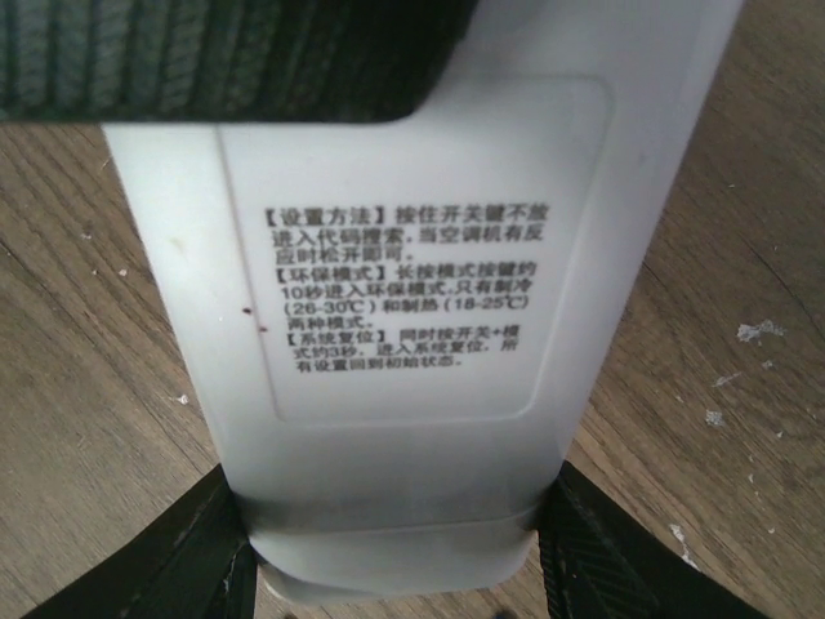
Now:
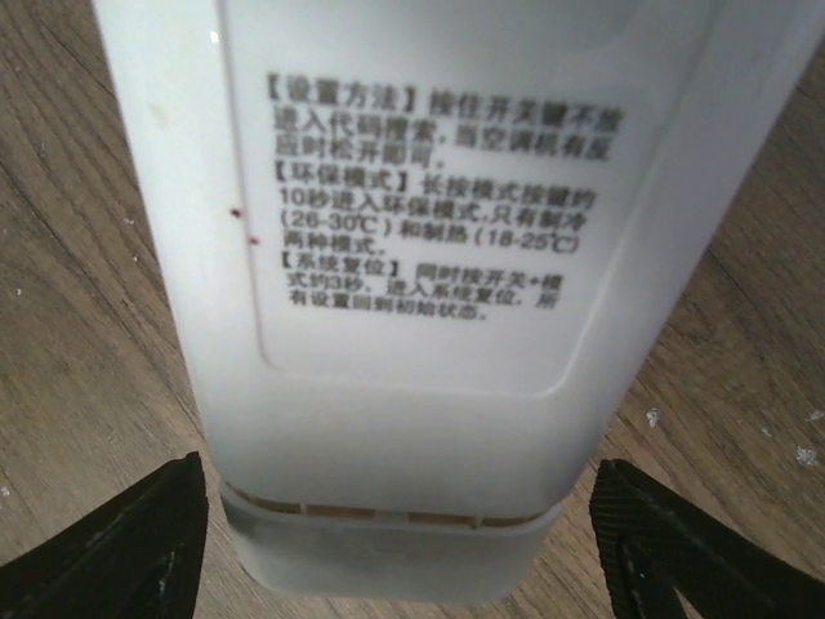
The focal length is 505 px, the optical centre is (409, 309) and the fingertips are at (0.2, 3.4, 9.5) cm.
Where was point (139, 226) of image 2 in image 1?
[98, 241]
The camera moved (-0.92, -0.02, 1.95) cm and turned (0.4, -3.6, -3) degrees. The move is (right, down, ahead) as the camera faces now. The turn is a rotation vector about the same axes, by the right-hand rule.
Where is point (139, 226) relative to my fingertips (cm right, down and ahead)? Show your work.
Match in image 1: (98, 241)
Lens distortion: small
Without the rotation = (98, 241) rotated by (-0.4, 3.6, 3) degrees = (144, 232)
Parallax in y = 232 − 226 = 6 px, too small to triangulate
Depth ≈ 23.4 cm
Right of the camera ≈ -12.7 cm
Down from the camera ≈ -3.9 cm
Offset = (right, down, depth) − fingertips = (-12.7, -3.9, 23.4) − (0.2, 3.4, 9.5) = (-12.9, -7.3, 13.9) cm
Would closing now pinch that exact spot? no
